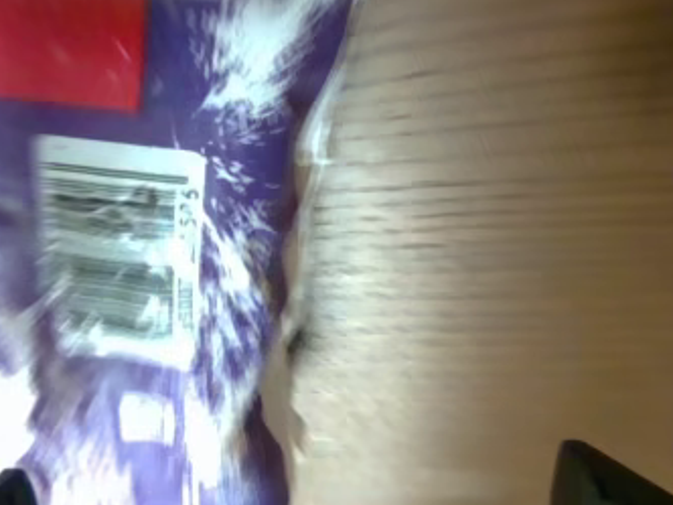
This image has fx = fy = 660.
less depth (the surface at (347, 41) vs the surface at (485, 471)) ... The surface at (347, 41).
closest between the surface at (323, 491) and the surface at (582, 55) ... The surface at (582, 55).
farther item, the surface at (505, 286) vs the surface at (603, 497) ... The surface at (505, 286).
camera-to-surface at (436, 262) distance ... 150 mm.
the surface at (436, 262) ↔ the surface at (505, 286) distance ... 17 mm.
